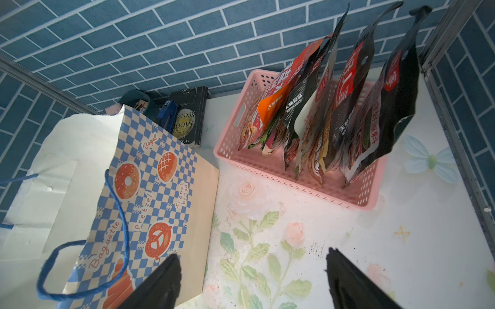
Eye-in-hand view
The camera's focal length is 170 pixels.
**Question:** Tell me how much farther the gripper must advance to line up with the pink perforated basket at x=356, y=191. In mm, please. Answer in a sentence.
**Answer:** The pink perforated basket at x=356, y=191 lies ahead of the gripper tips, along the gripper axis, by 250 mm.

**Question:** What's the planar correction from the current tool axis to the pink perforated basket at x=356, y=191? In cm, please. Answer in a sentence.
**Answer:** Aligning the claw with the pink perforated basket at x=356, y=191 in the gripper's frame takes 23.0 cm right and 13.8 cm down.

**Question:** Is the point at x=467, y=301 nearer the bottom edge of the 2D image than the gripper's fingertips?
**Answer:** Yes.

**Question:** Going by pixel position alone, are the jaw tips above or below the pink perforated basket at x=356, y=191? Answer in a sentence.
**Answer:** In the image, the jaw tips are below the pink perforated basket at x=356, y=191.

